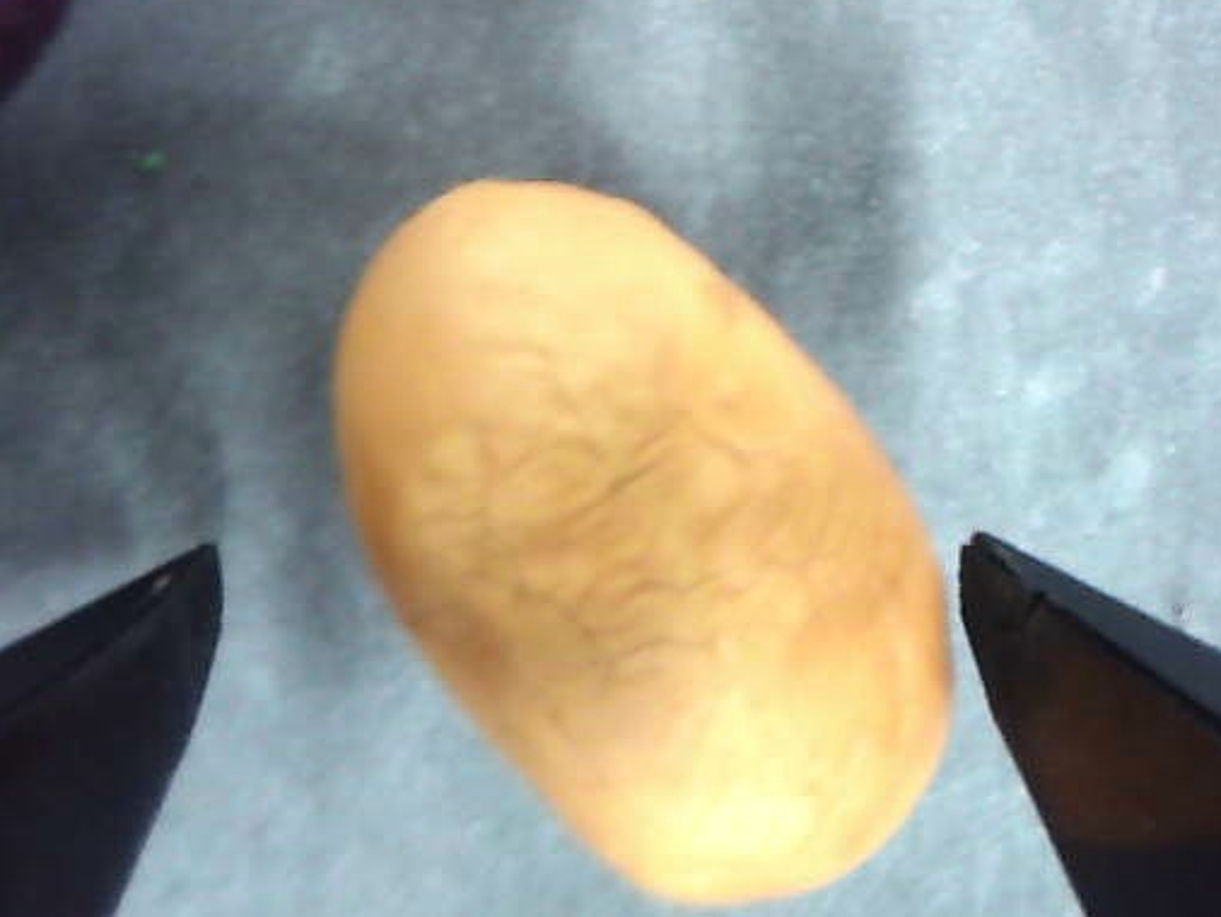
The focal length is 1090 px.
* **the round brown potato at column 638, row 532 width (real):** 5.4 cm
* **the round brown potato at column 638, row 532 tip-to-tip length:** 8.5 cm
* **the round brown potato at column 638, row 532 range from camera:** 10.9 cm
